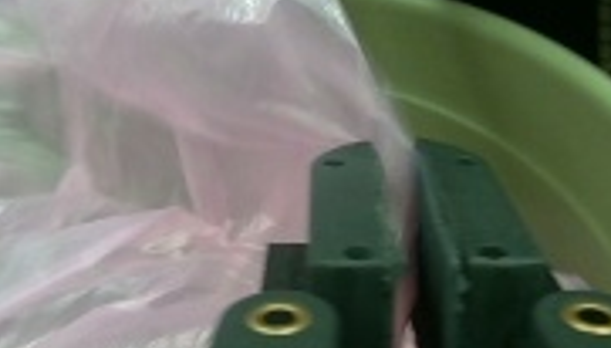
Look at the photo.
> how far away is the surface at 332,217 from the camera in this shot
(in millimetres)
91
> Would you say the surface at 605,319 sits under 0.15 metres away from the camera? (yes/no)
yes
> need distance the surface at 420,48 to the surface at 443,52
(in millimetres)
8
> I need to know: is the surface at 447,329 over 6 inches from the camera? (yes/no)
no
